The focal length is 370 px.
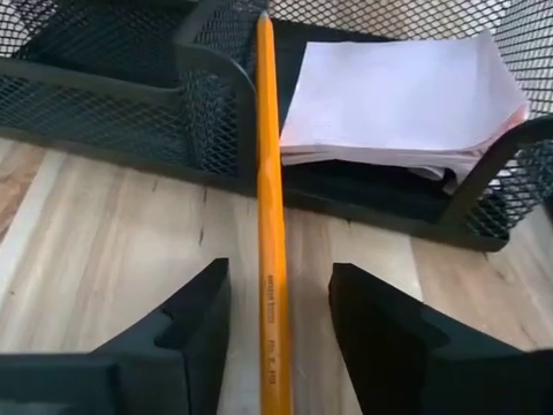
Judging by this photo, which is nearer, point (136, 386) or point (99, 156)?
point (136, 386)

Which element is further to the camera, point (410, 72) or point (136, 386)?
point (410, 72)

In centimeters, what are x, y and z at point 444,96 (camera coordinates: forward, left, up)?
(13.2, -5.7, 3.8)

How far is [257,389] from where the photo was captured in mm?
94

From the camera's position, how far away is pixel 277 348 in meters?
0.084

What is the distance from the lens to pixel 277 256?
0.298 feet

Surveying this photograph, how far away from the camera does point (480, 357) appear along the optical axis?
49 millimetres

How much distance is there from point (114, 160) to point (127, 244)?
36 millimetres

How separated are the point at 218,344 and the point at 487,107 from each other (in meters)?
0.108

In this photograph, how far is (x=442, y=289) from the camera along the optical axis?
0.374ft

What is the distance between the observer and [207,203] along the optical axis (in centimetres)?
12.7

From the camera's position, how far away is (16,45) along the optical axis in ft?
0.502

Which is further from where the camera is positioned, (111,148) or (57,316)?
(111,148)

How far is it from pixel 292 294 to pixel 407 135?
0.062m

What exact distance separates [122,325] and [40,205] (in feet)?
0.181

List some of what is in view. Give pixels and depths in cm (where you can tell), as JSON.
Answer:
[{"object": "black wire-mesh organizer", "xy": [220, 92]}, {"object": "yellow pencil", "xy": [267, 208], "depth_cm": 9.7}]

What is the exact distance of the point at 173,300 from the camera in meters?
0.076

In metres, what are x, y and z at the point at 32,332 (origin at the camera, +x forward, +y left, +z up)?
(0.097, 0.067, -0.034)
